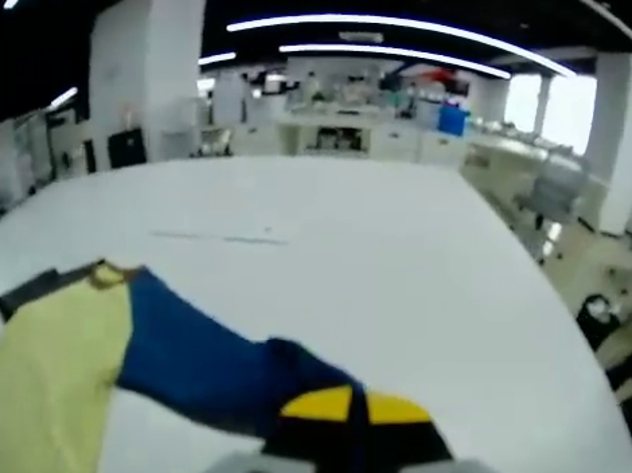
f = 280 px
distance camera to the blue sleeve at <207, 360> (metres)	0.25
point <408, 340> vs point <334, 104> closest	point <408, 340>
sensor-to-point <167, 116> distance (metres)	2.52
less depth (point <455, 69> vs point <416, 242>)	point <416, 242>
